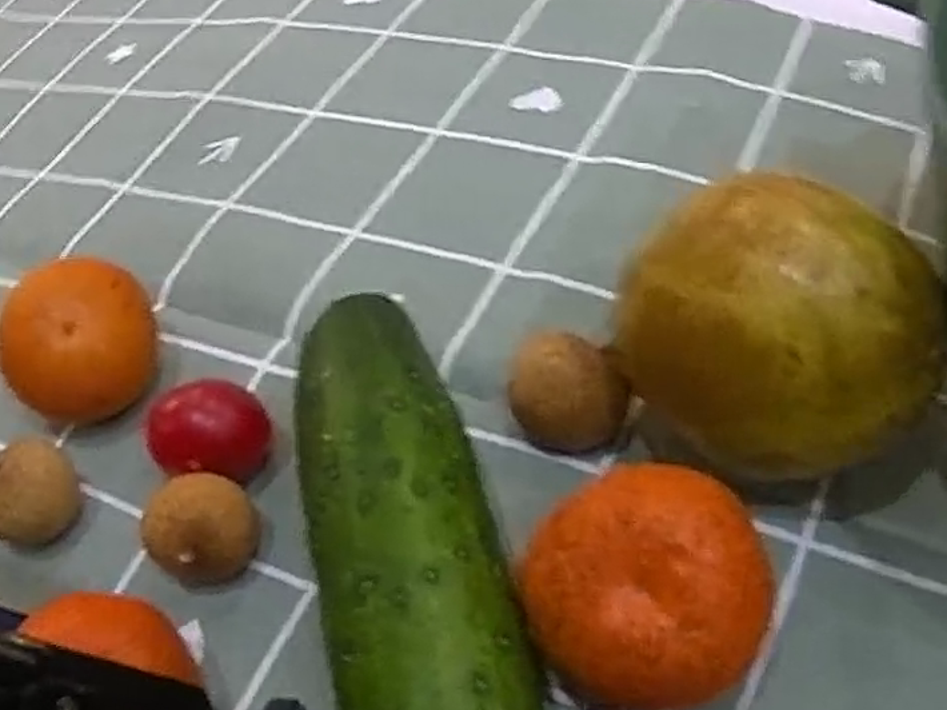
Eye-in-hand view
To widen the gap between the small red fruit seen at (207, 425) and the yellow-green round fruit seen at (778, 322), which way in the picture should the small red fruit seen at (207, 425) be slid, left or right?
(A) left (B) right
A
Compared with the yellow-green round fruit seen at (778, 322), is the small red fruit seen at (207, 425) the object that calls for a wider grip from the robot hand?
(A) yes (B) no
B
After img = np.fliplr(img), which side of the yellow-green round fruit seen at (778, 322) is the small red fruit seen at (207, 425) on, right or left?
(A) left (B) right
B
Would the small red fruit seen at (207, 425) take up more room on the table than the yellow-green round fruit seen at (778, 322)?
(A) yes (B) no
B
